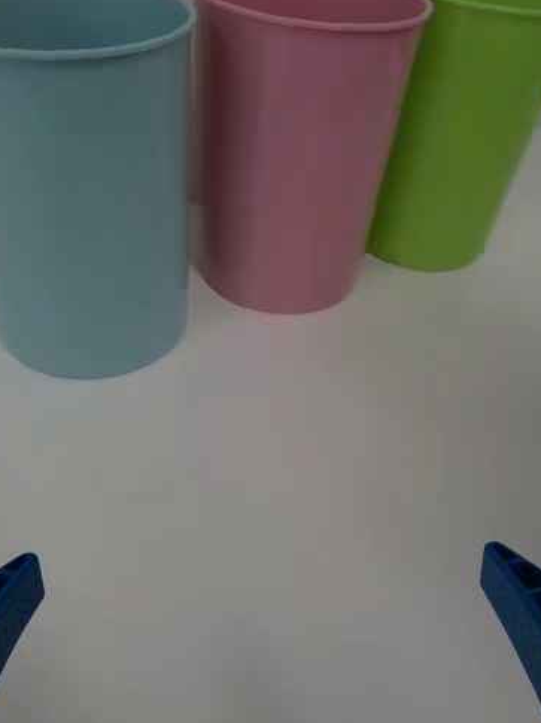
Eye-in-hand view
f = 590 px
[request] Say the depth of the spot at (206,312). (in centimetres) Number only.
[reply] 50
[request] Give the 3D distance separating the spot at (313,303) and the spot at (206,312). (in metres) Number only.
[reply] 0.09
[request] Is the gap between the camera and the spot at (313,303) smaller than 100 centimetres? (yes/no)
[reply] Yes.
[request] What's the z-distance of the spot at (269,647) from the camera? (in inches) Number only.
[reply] 11
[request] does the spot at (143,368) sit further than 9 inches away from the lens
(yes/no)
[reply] Yes.
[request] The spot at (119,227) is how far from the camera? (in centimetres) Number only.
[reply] 35
